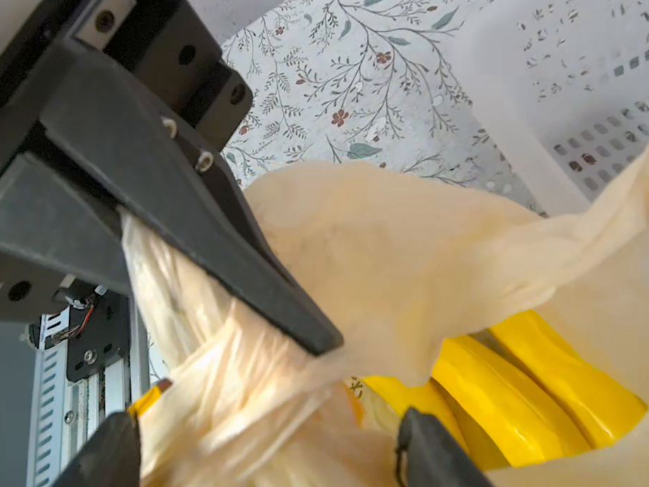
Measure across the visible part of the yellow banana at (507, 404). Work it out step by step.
Actual span ≈ 3.0 cm
Edge pixels: (483, 426), (533, 381)
Span in the image = √((533 - 483)² + (426 - 381)²) = 67 px
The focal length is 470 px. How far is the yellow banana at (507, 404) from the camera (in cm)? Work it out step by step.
Depth = focal length · actual span / span in the image = 470 · 3.0 / 67 = 21.0 cm
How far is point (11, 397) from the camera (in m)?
0.492
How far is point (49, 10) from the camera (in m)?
0.123
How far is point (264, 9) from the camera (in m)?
0.707
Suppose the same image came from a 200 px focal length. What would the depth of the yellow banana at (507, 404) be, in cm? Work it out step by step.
Depth = focal length · actual span / span in the image = 200 · 3.0 / 67 = 9.0 cm
